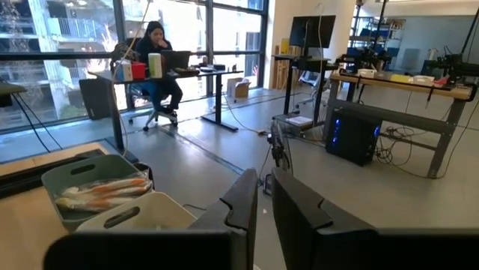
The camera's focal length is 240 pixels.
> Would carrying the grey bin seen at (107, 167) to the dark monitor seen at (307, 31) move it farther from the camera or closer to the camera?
Farther.
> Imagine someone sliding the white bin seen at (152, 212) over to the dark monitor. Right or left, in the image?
Right.
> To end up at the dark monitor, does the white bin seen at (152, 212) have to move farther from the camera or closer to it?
Farther.
